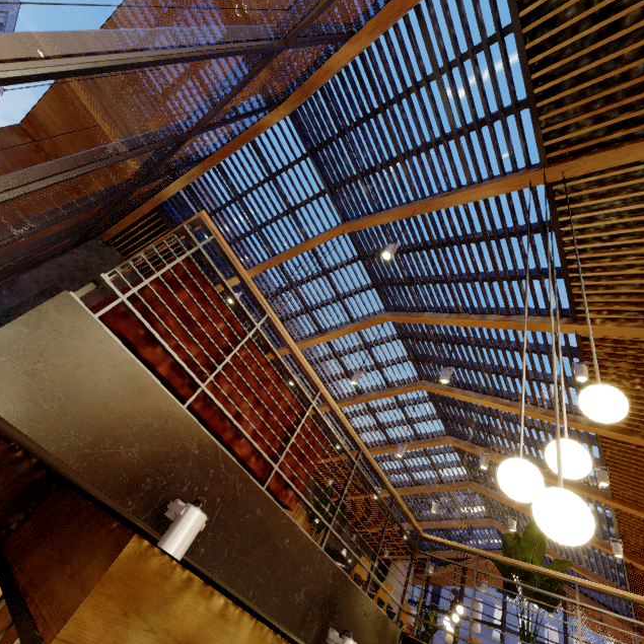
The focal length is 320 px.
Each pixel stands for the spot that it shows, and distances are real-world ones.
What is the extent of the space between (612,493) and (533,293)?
5.76 metres

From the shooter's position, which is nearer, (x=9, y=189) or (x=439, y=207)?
(x=9, y=189)

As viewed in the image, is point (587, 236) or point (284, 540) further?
point (587, 236)

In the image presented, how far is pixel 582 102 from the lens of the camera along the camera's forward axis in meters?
3.76

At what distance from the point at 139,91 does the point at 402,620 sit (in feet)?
40.4

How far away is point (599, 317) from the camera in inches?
212

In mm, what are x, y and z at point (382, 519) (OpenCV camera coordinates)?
(2803, 9094, 14961)

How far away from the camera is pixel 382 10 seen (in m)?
4.35

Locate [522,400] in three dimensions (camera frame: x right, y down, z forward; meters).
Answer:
(1.19, 0.46, 1.92)

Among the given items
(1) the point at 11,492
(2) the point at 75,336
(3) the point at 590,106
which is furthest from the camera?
(1) the point at 11,492

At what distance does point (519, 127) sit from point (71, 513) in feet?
24.7

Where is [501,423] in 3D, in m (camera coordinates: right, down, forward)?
(4.86, 2.74, 8.79)

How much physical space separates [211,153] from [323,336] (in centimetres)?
543

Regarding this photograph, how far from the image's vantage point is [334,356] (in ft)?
33.7

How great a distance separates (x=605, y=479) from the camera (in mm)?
5837

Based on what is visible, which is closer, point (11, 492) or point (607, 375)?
point (11, 492)

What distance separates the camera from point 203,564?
2.17 metres

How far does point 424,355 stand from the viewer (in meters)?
9.15

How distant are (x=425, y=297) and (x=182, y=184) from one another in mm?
6417

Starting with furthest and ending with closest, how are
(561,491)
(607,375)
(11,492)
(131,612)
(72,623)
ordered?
(607,375)
(11,492)
(131,612)
(72,623)
(561,491)

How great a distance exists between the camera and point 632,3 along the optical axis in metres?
3.22

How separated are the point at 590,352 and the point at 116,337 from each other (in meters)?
7.14

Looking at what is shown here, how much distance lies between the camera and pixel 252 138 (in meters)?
6.94
